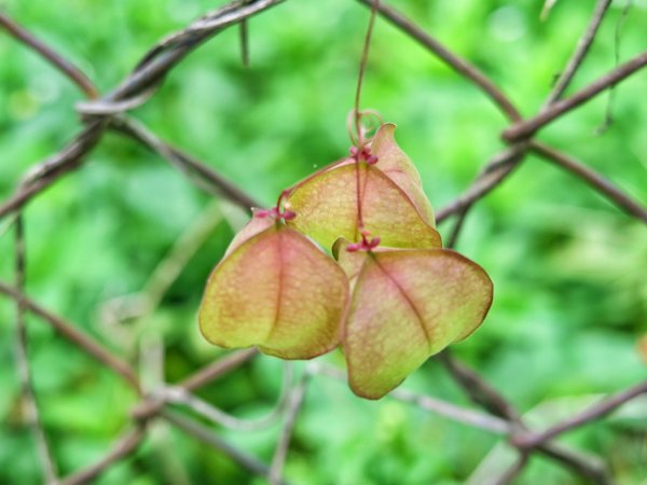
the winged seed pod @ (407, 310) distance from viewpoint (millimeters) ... 223
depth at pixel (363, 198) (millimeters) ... 234
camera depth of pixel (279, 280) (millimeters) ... 226
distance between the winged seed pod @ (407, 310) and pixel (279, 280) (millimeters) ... 21
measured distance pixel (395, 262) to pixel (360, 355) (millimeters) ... 15
